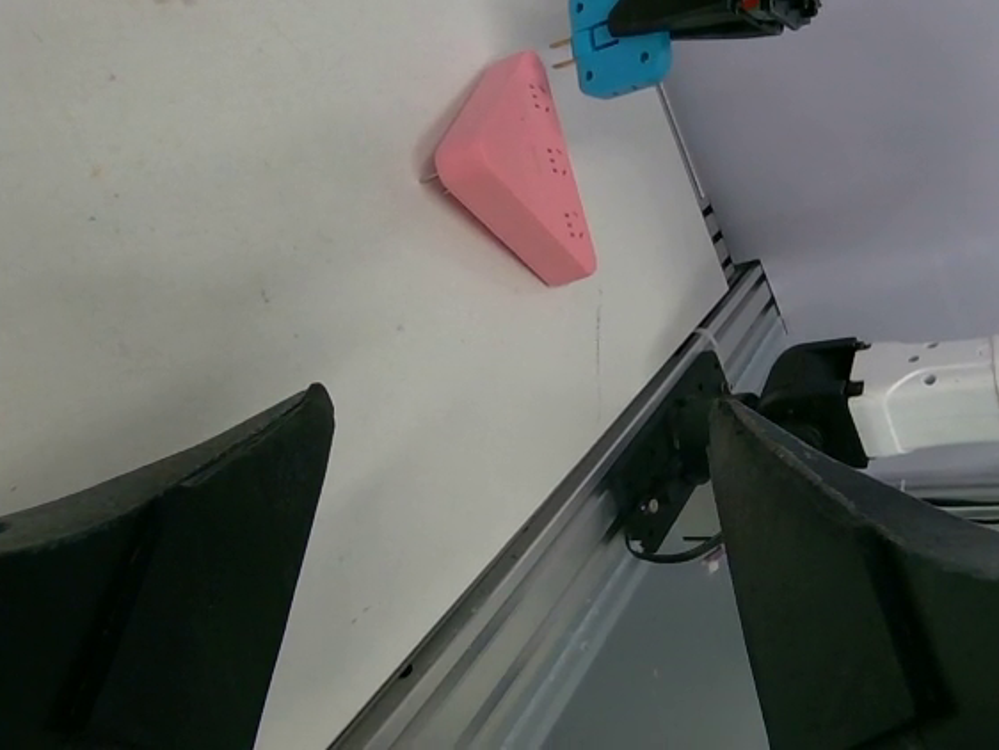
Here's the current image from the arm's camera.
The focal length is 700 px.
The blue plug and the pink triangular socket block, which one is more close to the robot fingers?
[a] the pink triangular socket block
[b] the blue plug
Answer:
[a]
